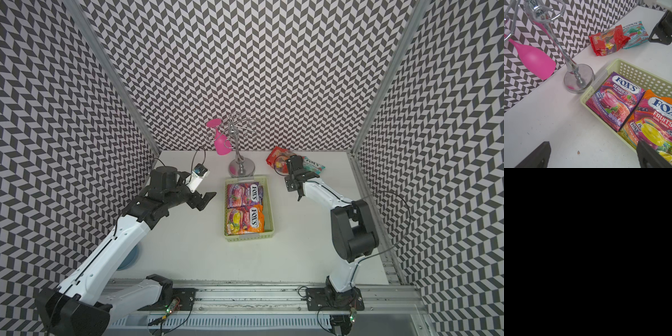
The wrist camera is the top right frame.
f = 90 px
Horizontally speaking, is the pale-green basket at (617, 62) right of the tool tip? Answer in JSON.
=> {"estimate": true}
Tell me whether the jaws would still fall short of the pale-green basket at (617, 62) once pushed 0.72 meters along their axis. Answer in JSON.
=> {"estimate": false}
